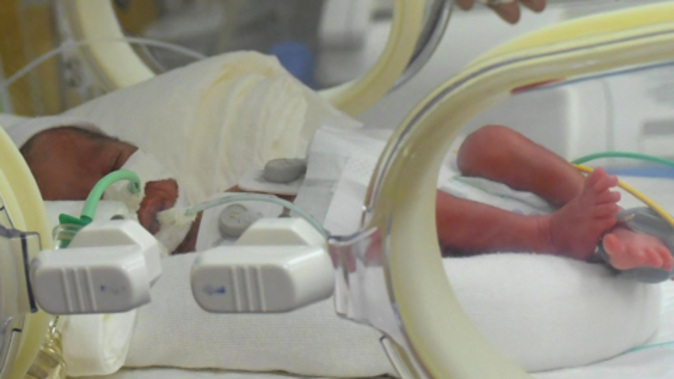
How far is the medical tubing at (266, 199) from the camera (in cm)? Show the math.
Opposite edges: (186, 211), (329, 233)
Actual size ≈ 7.9 cm
Size in the image = sqrt((329 - 186)^2 + (233 - 211)^2) = 145 px
Focal length ≈ 1810 px
Distance from the camera = focal length * actual size / size in the image = 1810 * 7.9 / 145 = 98.6 cm
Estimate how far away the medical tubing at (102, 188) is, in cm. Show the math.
Opposite edges: (81, 213), (140, 180)
Actual size ≈ 3.6 cm
Size in the image = sqrt((140 - 81)^2 + (213 - 180)^2) = 68 px
Distance from the camera = focal length * actual size / size in the image = 1810 * 3.6 / 68 = 95.8 cm
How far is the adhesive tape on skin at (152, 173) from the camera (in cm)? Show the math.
Opposite edges: (121, 166), (190, 225)
Actual size ≈ 5.2 cm
Size in the image = sqrt((190 - 121)^2 + (225 - 166)^2) = 91 px
Distance from the camera = focal length * actual size / size in the image = 1810 * 5.2 / 91 = 103.4 cm
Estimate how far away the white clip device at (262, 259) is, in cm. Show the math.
Opposite edges: (190, 271), (334, 270)
Actual size ≈ 6.4 cm
Size in the image = sqrt((334 - 190)^2 + (271 - 270)^2) = 144 px
Distance from the camera = focal length * actual size / size in the image = 1810 * 6.4 / 144 = 80.4 cm
